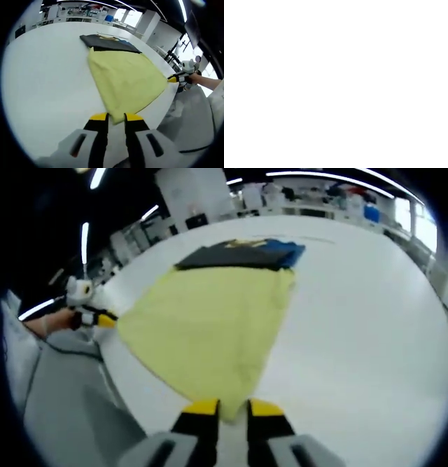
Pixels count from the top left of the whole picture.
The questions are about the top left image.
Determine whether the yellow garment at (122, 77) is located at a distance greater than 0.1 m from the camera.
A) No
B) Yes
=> B)
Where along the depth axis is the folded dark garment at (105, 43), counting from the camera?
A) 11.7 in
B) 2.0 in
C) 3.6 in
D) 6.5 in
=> A)
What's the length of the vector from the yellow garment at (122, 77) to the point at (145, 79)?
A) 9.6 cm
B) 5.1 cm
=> A)
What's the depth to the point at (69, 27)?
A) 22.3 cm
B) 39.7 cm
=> B)
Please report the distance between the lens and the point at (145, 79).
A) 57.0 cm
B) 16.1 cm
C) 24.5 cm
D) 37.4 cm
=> C)
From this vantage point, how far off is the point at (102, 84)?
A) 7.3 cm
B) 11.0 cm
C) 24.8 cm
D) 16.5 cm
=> D)
